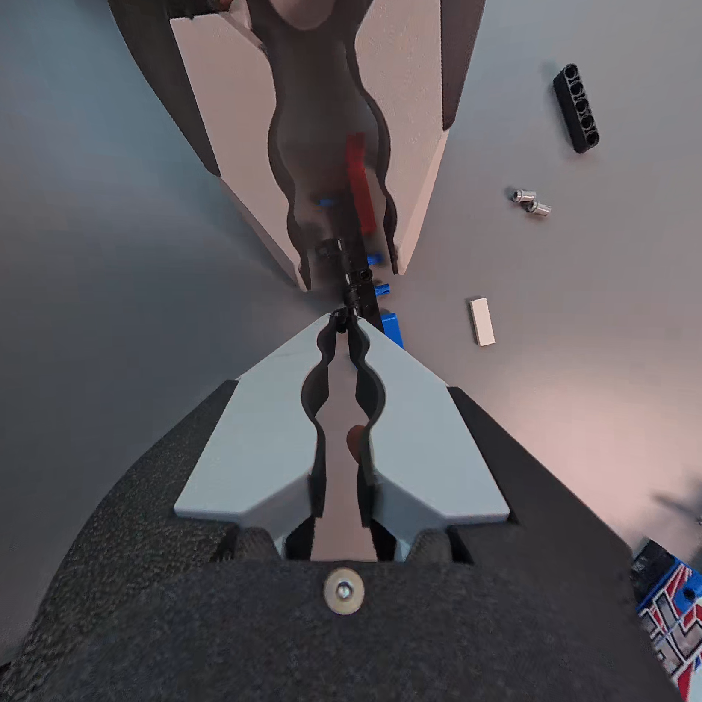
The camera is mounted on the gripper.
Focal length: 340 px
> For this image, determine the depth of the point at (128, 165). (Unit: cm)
It's 16.4 centimeters away.
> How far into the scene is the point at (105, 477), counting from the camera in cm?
Its depth is about 17.8 centimeters.
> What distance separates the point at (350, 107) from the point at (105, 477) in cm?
Somewhere around 22.4 centimeters.
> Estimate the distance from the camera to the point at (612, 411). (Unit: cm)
19.0 centimeters, roughly.
